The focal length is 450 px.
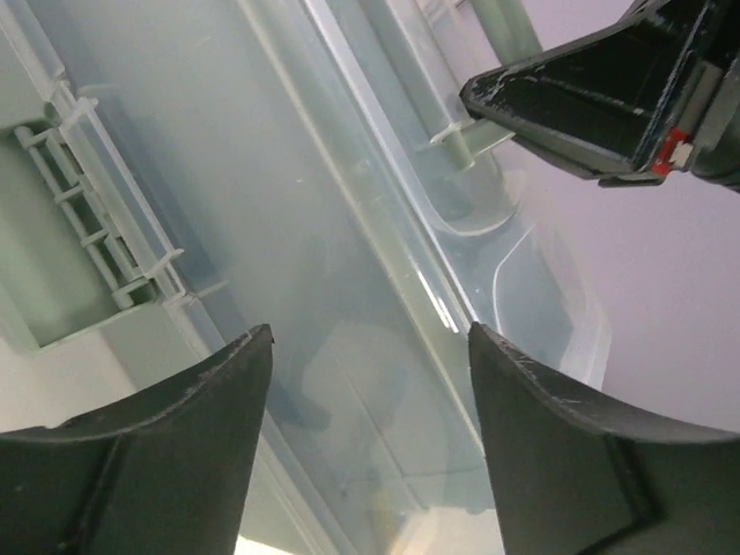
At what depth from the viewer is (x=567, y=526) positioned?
70 millimetres

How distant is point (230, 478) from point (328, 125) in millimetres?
107

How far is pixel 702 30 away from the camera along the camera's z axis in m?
0.172

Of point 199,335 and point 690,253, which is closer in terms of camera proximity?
point 199,335

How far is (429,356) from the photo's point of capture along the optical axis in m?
0.150

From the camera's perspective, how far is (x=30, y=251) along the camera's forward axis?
18.3cm

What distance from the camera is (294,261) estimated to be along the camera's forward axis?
161mm

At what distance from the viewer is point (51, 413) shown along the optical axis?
200 millimetres

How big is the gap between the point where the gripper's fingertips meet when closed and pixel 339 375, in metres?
0.031

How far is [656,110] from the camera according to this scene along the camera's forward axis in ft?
0.574

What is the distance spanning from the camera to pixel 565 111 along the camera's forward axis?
180 millimetres

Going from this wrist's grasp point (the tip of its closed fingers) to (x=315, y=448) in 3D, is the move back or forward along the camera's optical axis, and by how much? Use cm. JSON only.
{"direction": "forward", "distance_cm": 3.5}

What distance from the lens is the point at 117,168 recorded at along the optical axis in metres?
0.175

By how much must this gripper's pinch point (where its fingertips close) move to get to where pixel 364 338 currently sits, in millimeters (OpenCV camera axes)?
(-4, 4, 10)

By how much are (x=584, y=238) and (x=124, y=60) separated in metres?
0.726

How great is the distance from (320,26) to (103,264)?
0.138m

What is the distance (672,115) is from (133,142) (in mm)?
217

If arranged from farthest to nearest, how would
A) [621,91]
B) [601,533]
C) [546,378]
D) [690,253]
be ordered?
[690,253] → [621,91] → [546,378] → [601,533]

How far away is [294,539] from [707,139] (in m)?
0.243

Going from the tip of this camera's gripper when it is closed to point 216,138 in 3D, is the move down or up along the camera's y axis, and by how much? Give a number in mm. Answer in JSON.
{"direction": "up", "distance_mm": 69}

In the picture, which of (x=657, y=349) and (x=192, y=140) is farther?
(x=657, y=349)

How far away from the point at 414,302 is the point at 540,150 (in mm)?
106

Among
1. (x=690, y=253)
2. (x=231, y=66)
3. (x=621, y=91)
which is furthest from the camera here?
(x=690, y=253)

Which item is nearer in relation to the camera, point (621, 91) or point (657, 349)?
point (621, 91)

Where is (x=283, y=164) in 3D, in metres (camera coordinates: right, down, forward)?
(-0.033, -0.039, 0.150)

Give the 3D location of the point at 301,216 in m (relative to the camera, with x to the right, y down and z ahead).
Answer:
(-0.028, -0.022, 0.154)

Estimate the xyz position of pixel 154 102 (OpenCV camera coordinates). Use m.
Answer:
(-0.086, -0.067, 0.163)
